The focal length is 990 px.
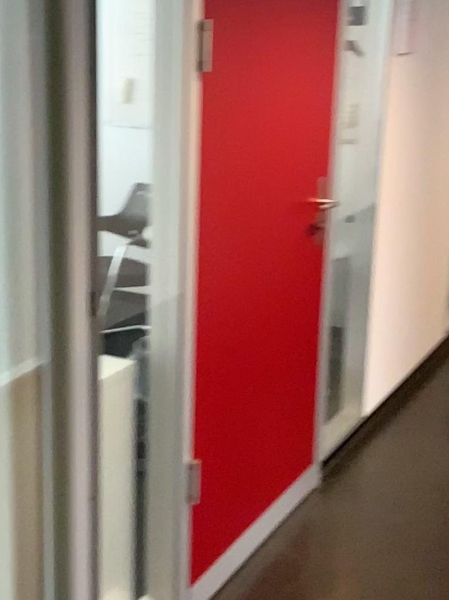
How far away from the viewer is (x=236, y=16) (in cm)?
248

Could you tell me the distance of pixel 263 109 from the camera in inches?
104

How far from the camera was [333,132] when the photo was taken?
11.6ft

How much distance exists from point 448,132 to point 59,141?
3066 millimetres

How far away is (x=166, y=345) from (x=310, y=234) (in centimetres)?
98

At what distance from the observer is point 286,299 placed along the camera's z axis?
3.26 metres

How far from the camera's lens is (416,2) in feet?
12.8

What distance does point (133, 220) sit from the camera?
2.07 meters

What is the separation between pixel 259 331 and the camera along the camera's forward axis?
2.94 meters

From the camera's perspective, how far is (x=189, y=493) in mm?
2690

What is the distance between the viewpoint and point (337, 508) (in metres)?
3.42

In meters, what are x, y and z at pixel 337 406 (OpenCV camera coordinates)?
(0.42, 0.39, 3.68)

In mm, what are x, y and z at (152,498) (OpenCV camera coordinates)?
(-186, 510, 2556)

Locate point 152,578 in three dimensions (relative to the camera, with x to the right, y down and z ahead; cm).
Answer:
(-19, 73, 262)
